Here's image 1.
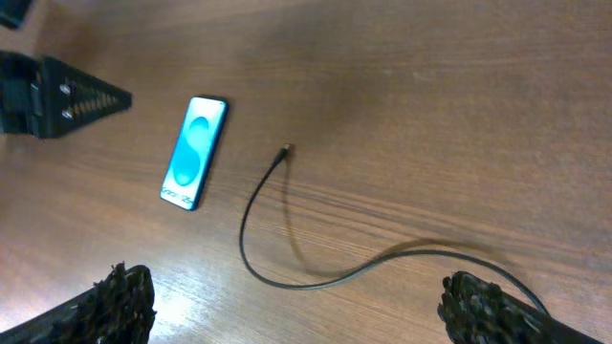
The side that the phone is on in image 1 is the left.
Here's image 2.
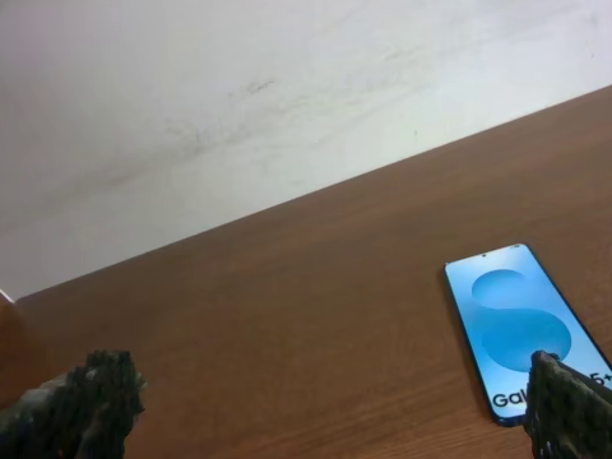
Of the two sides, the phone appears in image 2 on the right.
